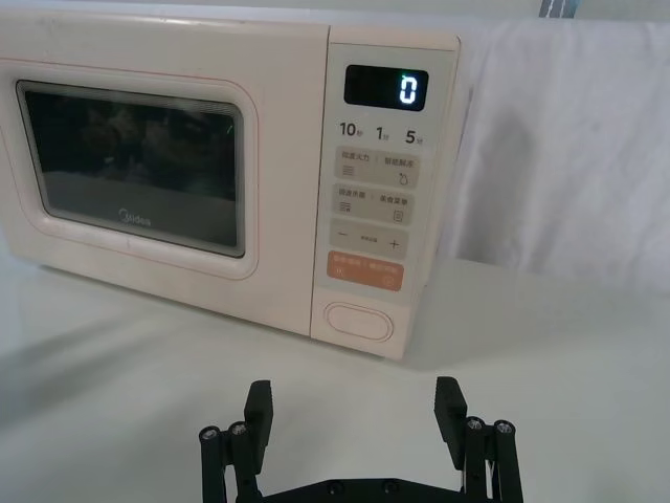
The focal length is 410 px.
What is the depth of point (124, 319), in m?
0.38
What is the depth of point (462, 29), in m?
0.53
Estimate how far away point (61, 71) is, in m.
0.33
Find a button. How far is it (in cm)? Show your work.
Position in the image: (361, 322)
Endpoints: (326, 313), (392, 329)
Size in pixels = sqrt((392 - 326)^2 + (329 - 313)^2) = 68 px
Physical size ≈ 5.5 cm
Depth = focal length * physical size / size in pixels = 410 * 5.5 / 68 = 33.2 cm
